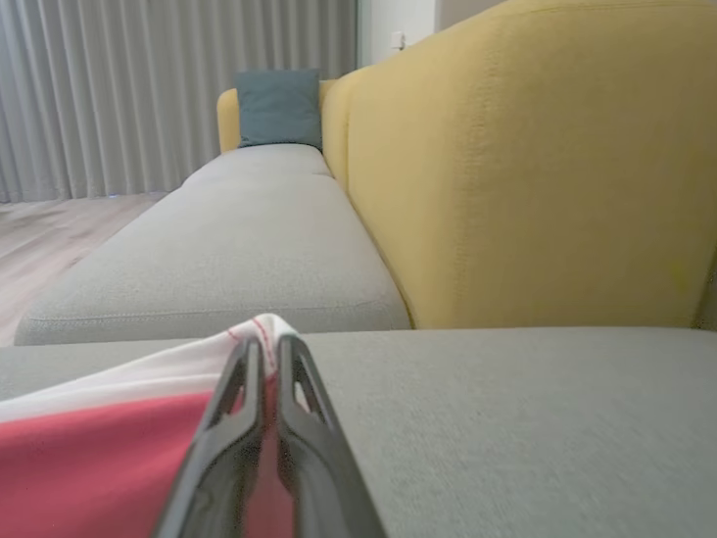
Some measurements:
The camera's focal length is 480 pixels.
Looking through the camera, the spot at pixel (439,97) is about 61 cm away.
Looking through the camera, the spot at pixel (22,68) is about 326 cm away.
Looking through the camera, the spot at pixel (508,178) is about 55 cm away.
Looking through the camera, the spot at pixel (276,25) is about 349 cm away.
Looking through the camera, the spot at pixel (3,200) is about 348 cm away.
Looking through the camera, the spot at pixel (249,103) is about 269 cm away.
